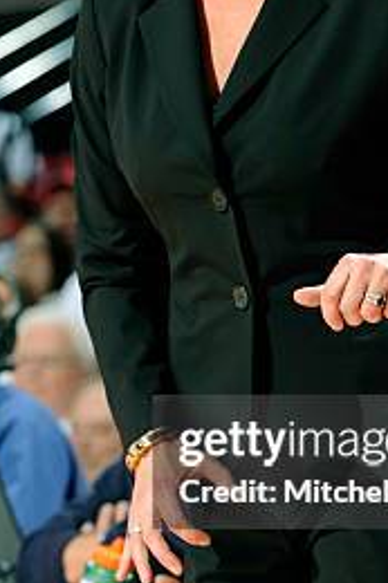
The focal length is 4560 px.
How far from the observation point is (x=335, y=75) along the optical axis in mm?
4160

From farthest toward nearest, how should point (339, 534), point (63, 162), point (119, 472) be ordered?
point (63, 162) → point (119, 472) → point (339, 534)

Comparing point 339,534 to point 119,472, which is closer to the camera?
point 339,534

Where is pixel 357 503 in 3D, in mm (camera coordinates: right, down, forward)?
(148, 191, 4110)

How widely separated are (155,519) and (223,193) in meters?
0.33

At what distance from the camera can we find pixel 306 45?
13.8 feet

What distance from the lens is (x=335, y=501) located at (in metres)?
4.12

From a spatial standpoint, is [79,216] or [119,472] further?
[119,472]

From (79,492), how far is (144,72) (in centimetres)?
406

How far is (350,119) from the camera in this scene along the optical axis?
162 inches

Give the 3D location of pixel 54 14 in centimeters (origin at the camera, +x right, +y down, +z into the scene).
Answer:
(-59, -117, 1932)

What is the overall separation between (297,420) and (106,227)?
0.41m

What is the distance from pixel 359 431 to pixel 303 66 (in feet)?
1.11

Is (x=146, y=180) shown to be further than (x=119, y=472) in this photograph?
No

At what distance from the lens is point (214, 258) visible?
4.23 m

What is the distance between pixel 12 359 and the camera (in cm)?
866

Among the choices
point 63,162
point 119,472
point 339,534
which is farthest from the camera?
point 63,162

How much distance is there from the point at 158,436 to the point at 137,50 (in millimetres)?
393

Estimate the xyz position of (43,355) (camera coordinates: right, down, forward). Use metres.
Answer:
(-0.37, 0.16, 11.20)

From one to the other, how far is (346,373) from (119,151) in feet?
1.26

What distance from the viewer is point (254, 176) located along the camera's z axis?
415cm

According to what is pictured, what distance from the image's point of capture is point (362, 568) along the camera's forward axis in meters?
4.05

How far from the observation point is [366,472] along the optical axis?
415 cm
